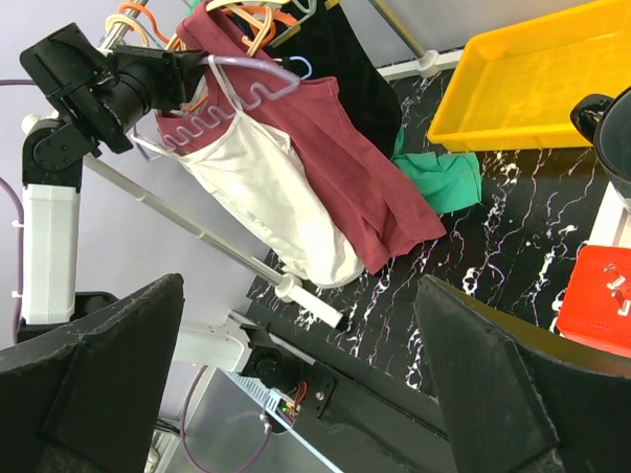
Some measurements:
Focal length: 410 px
I want to know how far the dark mug is from the camera.
255 mm.
Is the dark mug to the gripper's left or to its right?
Right.
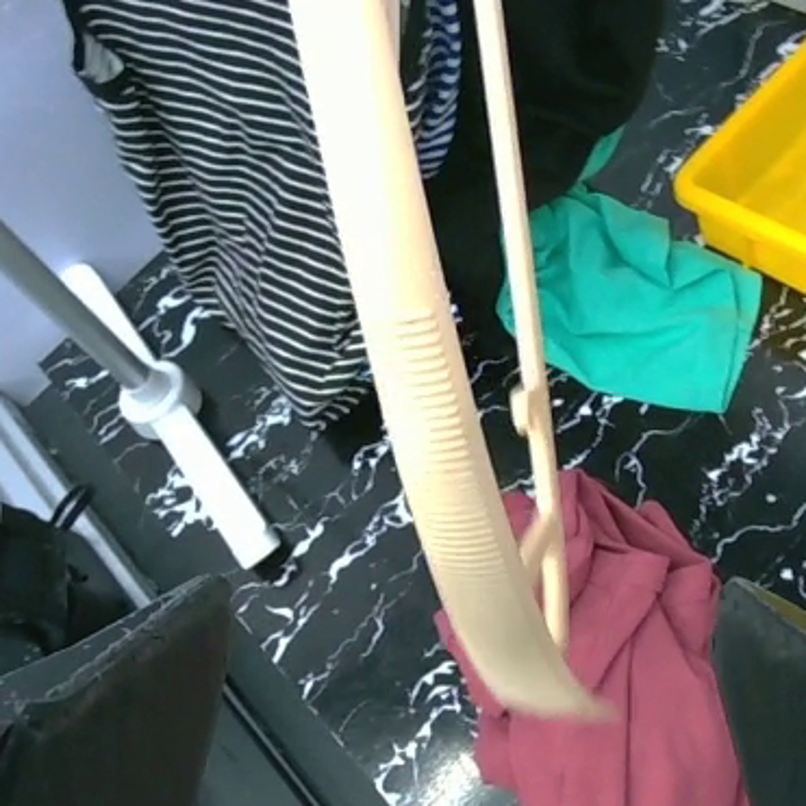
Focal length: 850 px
I want to know how far the red garment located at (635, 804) is from the camera.
413 mm.
Is the red garment to the gripper's left or to its right?
Right.
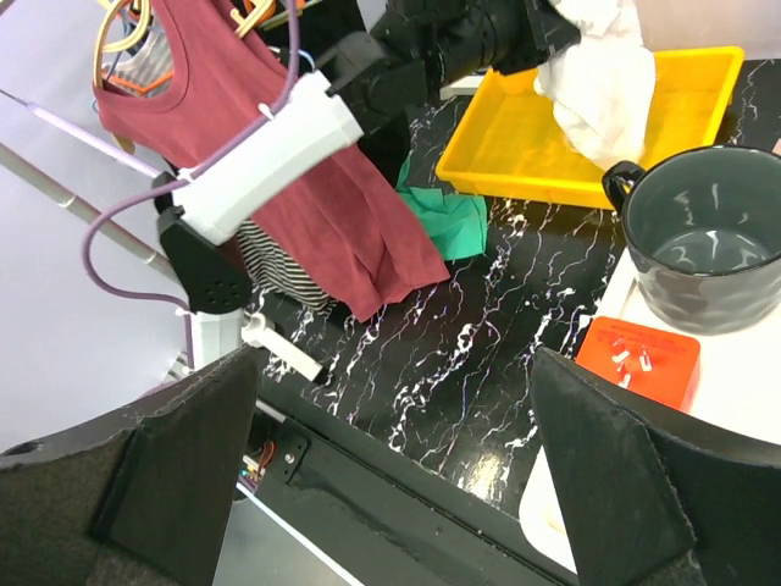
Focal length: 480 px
I want to know how far the dark mug is from the camera.
281 mm.
Is the dark mug to the gripper's left or to its right?
Right.
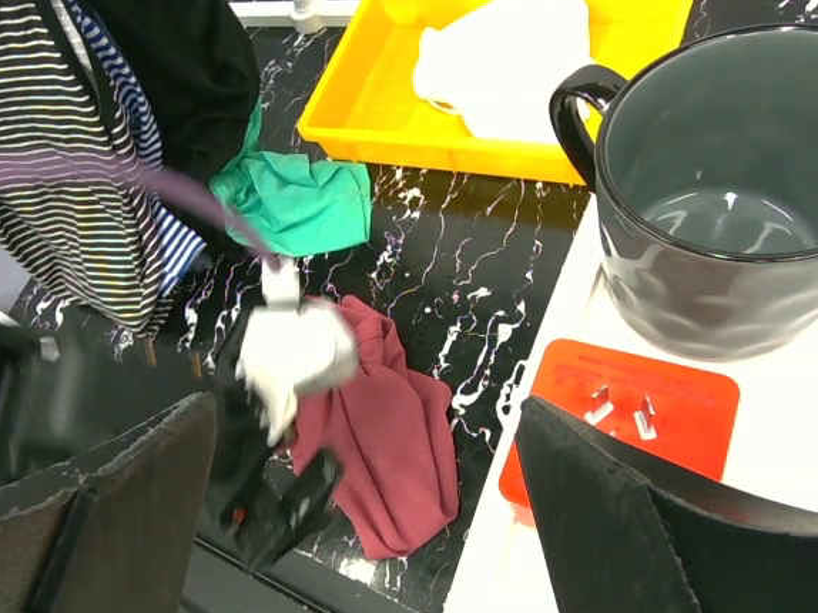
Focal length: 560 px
I want to know how far the red garment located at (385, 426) is from the camera.
463 mm.
Is the red garment to the gripper's left or to its right?
Right.
